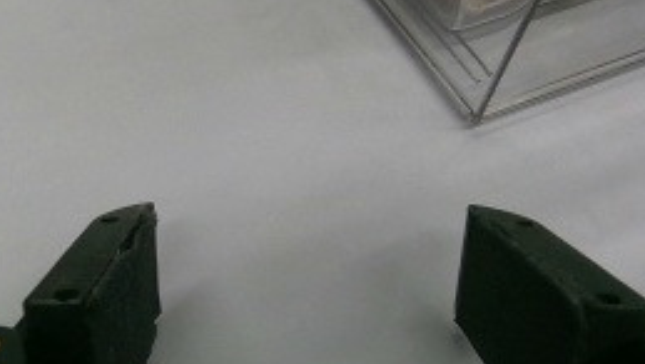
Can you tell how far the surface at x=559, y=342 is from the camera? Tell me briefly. 0.071 metres, roughly.
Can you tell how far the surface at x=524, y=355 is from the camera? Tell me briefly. 0.078 metres, roughly.
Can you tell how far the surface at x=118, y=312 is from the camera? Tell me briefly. 0.071 metres, roughly.
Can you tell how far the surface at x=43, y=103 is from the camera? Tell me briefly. 0.135 metres, roughly.
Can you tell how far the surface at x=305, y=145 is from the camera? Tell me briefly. 0.135 metres, roughly.
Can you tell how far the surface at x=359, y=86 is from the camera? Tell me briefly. 0.147 metres, roughly.
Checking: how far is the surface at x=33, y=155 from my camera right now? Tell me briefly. 0.125 metres or so.
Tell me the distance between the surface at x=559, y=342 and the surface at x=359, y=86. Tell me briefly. Roughly 0.091 metres.
